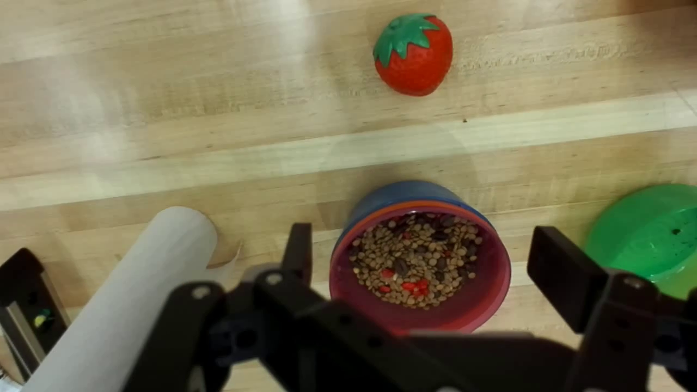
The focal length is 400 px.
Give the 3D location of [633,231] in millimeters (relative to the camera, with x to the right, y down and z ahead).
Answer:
(196, 24, 276)

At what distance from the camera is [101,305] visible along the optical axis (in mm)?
221

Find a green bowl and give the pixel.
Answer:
(642, 239)

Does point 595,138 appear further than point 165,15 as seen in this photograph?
Yes

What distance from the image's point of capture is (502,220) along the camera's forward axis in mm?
315

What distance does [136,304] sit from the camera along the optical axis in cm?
22.5

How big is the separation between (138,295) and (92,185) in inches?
4.75

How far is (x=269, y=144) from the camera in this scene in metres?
0.284

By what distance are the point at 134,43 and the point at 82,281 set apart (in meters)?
0.220

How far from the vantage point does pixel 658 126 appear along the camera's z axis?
27.5cm

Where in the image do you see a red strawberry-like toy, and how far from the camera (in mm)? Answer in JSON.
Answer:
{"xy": [416, 57], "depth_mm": 210}

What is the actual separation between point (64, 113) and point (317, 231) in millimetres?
195

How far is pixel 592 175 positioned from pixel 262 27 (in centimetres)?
25.4

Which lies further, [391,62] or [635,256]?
[635,256]

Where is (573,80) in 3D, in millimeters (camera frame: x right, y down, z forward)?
(146, -75, 261)

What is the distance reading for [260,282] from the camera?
11.0 centimetres

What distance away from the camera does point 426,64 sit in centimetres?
21.2

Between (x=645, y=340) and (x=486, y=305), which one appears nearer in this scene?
(x=645, y=340)

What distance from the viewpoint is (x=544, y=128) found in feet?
0.907
